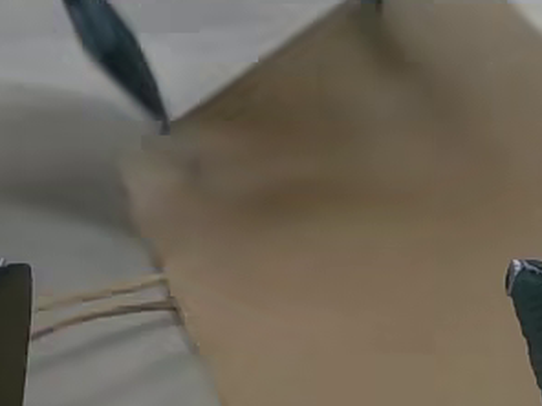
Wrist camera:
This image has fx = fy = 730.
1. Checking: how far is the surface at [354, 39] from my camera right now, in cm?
25.2 cm
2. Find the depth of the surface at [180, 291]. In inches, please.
9.3 in
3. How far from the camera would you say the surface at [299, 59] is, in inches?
10.1 in
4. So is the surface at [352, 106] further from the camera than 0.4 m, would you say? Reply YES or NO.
NO
